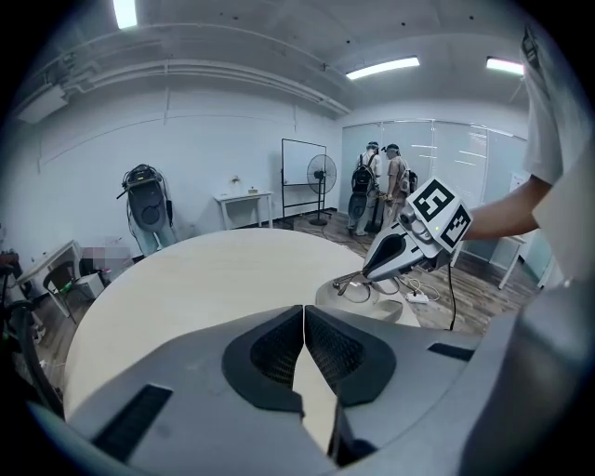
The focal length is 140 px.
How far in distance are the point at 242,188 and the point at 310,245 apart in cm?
229.3

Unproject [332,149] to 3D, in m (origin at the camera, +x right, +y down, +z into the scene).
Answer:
(0.862, -2.352, 3.303)

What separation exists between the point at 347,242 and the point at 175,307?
2.210 metres

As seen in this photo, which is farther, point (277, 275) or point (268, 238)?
point (268, 238)

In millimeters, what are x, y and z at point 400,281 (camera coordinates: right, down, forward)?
(1096, 473, 1308)

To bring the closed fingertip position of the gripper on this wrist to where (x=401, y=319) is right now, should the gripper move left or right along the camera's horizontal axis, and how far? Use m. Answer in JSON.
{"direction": "right", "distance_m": 0.219}

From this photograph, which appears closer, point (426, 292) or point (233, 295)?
point (233, 295)

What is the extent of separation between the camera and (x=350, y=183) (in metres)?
3.419

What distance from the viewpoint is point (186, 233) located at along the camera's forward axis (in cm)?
198.9

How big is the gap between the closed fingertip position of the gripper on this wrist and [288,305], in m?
0.223

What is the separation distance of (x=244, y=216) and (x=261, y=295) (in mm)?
2527

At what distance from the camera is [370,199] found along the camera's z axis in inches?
82.12

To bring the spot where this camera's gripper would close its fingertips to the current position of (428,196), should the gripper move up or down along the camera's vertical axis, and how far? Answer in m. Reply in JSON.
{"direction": "up", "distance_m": 0.114}

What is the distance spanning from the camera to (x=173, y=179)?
1.604m

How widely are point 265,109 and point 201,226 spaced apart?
2439 mm

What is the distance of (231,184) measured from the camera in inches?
87.01

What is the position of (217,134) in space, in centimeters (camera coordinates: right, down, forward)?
(-132.7, -167.0, 176.0)

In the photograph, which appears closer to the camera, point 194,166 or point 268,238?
point 268,238

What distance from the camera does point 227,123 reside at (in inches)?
69.99

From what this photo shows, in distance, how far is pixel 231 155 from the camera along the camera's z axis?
2.042 metres

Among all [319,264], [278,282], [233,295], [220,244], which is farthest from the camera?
[220,244]

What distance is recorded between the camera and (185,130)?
143.8 cm

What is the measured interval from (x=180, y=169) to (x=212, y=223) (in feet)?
3.359

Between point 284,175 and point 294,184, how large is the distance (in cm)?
28.6

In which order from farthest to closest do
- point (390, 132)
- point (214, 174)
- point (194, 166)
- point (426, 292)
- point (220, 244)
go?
point (390, 132) → point (214, 174) → point (194, 166) → point (426, 292) → point (220, 244)

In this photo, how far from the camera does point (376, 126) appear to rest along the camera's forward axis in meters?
2.415

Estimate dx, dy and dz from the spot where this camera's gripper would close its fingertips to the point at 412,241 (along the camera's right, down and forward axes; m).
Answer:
(0.173, -0.048, 0.081)
